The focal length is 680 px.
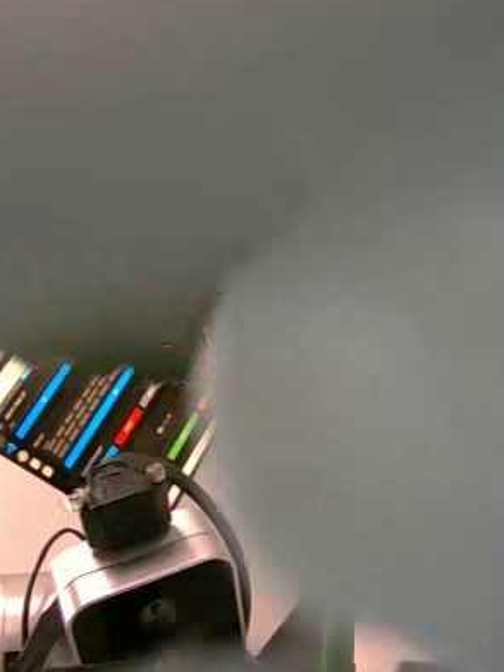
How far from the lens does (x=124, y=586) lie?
0.502ft

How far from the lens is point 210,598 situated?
0.17 metres

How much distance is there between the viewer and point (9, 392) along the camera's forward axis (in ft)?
6.08

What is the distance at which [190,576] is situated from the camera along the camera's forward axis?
0.16 meters

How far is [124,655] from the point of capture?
0.16 meters

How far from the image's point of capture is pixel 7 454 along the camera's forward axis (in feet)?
6.06
